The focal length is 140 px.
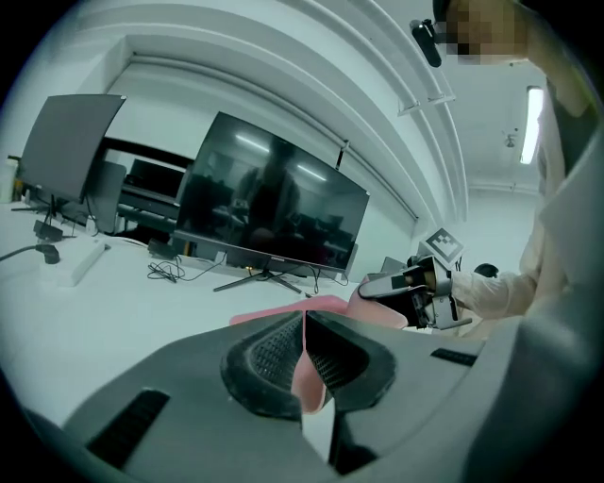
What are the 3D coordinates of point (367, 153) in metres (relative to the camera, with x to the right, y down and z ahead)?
(0.545, -0.748, 1.046)

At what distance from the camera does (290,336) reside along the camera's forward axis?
3.24 inches

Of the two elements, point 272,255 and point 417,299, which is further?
point 272,255

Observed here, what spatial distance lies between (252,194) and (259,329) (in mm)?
375

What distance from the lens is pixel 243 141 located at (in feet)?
1.084

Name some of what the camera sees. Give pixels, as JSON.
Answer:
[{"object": "pink strip", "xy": [308, 382]}]

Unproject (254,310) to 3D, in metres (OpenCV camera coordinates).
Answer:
(-0.116, 0.165, 0.306)

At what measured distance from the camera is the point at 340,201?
51.0 cm

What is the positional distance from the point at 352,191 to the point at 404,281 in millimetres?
429

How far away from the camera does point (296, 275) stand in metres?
0.664

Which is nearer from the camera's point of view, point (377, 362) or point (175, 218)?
point (377, 362)

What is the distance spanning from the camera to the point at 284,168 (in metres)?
0.398

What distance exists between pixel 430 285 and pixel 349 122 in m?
1.096

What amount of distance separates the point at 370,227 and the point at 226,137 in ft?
4.357

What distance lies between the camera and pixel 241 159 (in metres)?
0.341

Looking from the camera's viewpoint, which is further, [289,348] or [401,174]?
[401,174]

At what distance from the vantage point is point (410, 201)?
1565 mm

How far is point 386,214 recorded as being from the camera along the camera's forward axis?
143.2 centimetres
